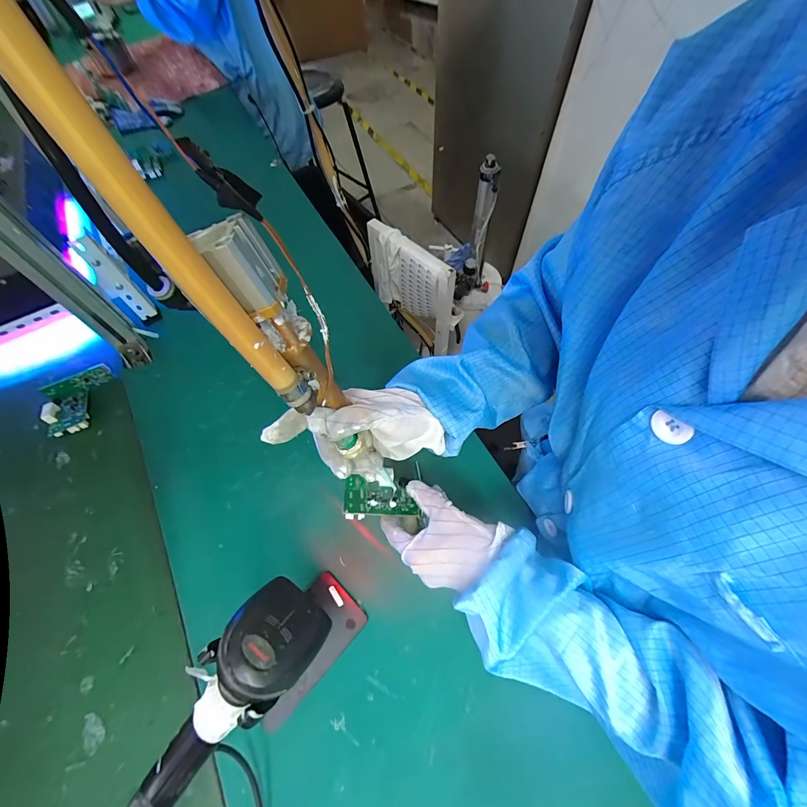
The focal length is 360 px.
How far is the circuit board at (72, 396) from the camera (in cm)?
60.1
